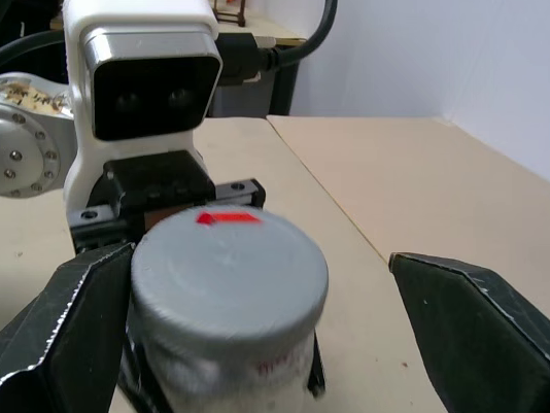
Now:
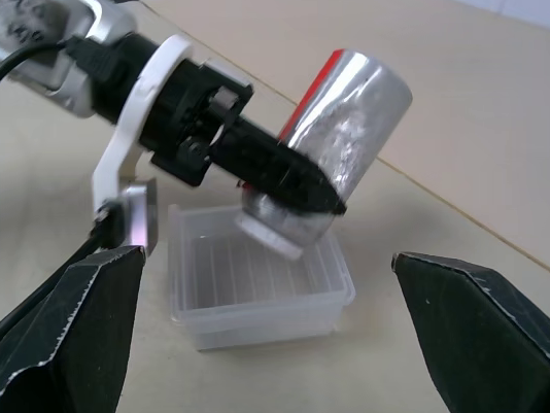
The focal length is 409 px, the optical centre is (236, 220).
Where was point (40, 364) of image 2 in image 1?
on the gripper
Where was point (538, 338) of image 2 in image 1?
on the gripper
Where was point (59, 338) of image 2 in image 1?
on the gripper
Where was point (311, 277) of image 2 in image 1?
out of view
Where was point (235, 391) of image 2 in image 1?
out of view
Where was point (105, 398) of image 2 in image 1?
on the gripper
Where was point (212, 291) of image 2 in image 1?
out of view
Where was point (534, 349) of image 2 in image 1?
on the gripper
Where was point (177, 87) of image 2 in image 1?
moved
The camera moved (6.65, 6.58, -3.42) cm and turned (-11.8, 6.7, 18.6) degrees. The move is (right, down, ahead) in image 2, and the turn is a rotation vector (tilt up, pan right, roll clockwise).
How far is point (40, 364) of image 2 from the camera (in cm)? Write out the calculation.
In image 1: it moves with the camera, so can't triangulate
Depth by eye ≈ 5.7 cm
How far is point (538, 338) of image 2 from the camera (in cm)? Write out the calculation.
In image 1: it moves with the camera, so can't triangulate
Depth by eye ≈ 6.1 cm
